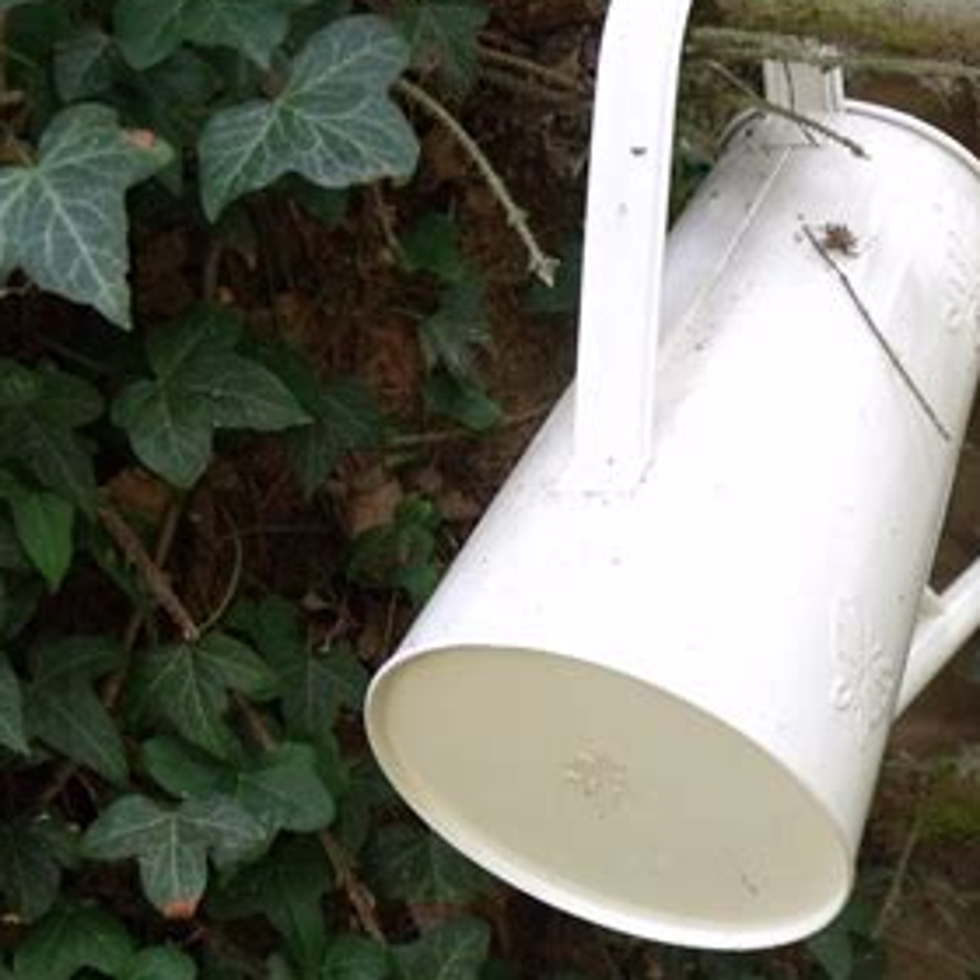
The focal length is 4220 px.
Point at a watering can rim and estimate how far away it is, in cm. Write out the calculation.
Location: (582, 897)
Edge pixels: (365, 719), (838, 911)
Apparent span = √((838 - 365)² + (911 - 719)²) = 510 px
True span ≈ 15.8 cm
Depth = focal length · true span / apparent span = 4220 · 15.8 / 510 = 130.7 cm
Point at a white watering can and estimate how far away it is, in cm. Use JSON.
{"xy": [719, 509], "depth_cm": 121.3}
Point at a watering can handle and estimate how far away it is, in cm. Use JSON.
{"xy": [645, 190], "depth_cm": 121.2}
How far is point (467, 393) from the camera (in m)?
1.474
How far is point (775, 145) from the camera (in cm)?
134.1
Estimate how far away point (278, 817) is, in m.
1.392
